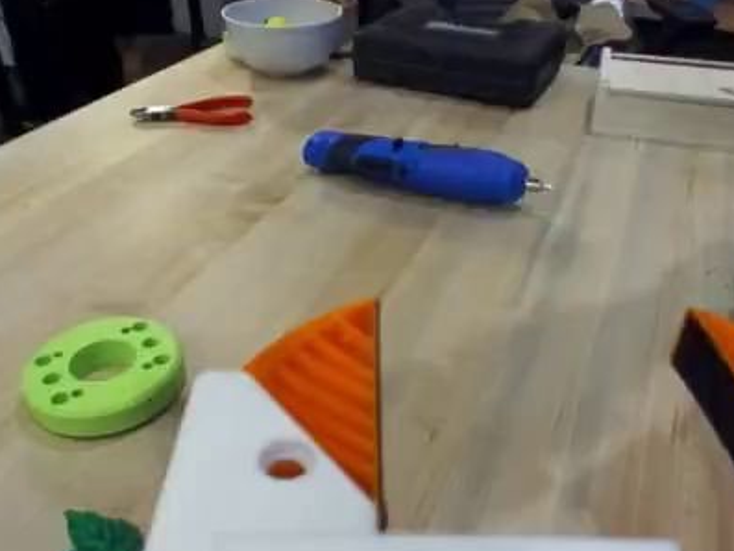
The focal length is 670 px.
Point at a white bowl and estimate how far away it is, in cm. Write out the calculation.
Pixel: (281, 50)
Opposite edges: (226, 36), (339, 36)
Span in the image = 339 - 226 = 113 px
Actual span ≈ 13.9 cm
Depth = focal length · actual span / span in the image = 670 · 13.9 / 113 = 82.4 cm
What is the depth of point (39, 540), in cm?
32.2
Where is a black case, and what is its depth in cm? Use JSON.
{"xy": [494, 61], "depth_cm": 76.0}
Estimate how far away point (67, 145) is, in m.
0.690
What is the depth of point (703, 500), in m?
0.347
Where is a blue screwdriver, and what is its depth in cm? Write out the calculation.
Pixel: (444, 171)
Opposite edges: (303, 153), (550, 186)
Span in the image = √((550 - 303)² + (186 - 153)²) = 249 px
Actual span ≈ 23.0 cm
Depth = focal length · actual span / span in the image = 670 · 23.0 / 249 = 61.9 cm
